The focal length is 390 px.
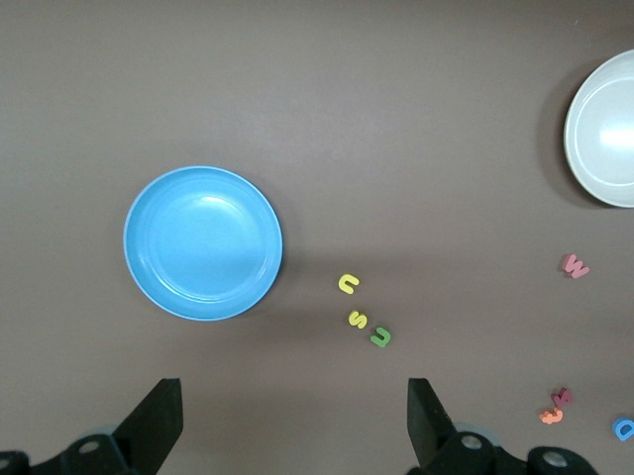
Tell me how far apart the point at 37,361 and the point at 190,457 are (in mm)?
250

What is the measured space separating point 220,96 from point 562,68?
1.451 feet

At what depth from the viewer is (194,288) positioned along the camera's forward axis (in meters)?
0.51

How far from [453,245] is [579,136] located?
215 millimetres

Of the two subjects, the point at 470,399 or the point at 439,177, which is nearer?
the point at 439,177

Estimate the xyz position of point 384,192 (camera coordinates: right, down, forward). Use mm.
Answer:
(85, -65, 508)

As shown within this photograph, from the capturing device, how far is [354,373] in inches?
21.33

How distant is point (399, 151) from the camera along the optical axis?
50.1cm

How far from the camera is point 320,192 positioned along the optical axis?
1.654ft

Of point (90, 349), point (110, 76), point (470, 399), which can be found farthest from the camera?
point (470, 399)

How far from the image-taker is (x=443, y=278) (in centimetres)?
52.7

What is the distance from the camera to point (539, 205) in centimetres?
51.8

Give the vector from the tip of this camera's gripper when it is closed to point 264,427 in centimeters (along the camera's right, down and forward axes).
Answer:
(-6.9, 20.3, 38.3)

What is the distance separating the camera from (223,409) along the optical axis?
0.54m

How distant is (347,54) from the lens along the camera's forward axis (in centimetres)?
48.1

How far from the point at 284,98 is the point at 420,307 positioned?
1.090 feet

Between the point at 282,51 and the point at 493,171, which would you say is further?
the point at 493,171

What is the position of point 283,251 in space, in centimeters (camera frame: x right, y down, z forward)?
(-4.8, 1.3, 51.3)

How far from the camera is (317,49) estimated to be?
18.86 inches

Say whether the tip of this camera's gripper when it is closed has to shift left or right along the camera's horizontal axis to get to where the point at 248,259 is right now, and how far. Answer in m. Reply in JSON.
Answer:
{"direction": "left", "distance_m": 0.084}

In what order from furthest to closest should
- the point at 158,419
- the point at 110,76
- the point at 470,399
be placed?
the point at 470,399 > the point at 110,76 > the point at 158,419

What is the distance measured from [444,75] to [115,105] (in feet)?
1.37

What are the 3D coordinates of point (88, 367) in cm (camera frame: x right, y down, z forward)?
(-31.9, 17.4, 52.4)

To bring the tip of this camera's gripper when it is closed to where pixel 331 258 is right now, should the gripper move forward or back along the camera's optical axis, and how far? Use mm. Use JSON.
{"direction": "forward", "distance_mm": 353}

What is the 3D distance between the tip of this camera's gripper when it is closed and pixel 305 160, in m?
0.37

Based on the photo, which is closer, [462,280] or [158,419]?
[158,419]

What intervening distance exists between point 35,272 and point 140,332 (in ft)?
0.51
